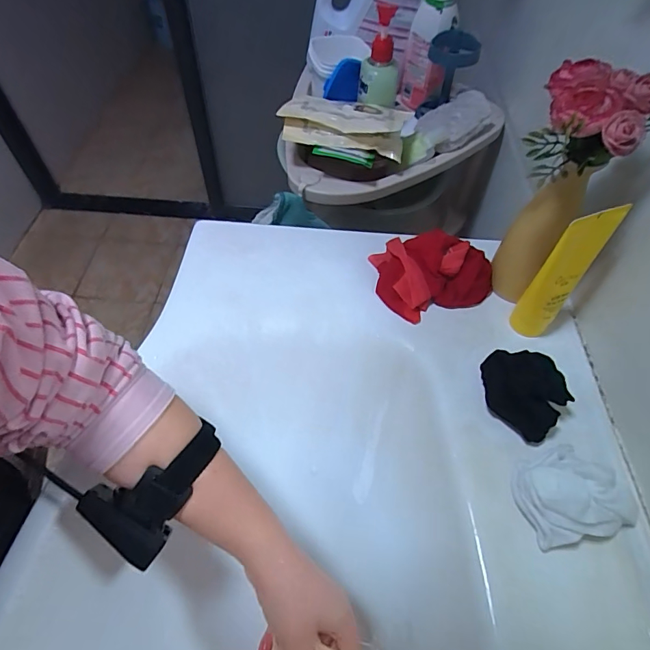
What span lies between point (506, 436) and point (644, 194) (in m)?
0.247

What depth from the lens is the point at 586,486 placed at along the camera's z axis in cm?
32.6

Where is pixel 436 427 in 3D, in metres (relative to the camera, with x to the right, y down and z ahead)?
(0.109, 0.100, 0.420)

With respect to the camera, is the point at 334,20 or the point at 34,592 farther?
the point at 334,20

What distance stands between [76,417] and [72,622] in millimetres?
207

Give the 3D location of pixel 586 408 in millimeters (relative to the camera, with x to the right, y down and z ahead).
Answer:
(251, 80, 414)

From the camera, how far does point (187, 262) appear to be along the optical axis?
503mm

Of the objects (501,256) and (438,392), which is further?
(501,256)

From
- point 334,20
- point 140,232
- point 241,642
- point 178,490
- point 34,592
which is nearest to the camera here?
point 178,490

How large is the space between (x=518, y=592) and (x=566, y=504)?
0.302 ft

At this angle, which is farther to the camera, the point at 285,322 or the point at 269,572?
the point at 285,322

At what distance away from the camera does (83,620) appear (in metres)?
0.356

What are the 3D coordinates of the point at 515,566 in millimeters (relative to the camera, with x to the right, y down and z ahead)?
(158, 201, 358)

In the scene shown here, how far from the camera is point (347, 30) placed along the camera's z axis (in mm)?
721

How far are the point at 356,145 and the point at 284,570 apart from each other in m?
0.509

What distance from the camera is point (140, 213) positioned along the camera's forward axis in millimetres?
1941

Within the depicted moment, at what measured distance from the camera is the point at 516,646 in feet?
1.109

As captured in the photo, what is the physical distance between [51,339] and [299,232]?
0.342 meters

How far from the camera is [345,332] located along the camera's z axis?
0.480 meters

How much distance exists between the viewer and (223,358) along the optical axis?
1.514 feet

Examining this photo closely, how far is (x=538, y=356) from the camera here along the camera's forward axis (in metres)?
0.407

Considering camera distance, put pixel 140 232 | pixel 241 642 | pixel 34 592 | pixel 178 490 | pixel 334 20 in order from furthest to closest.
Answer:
1. pixel 140 232
2. pixel 334 20
3. pixel 241 642
4. pixel 34 592
5. pixel 178 490

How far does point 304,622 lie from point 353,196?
0.486m
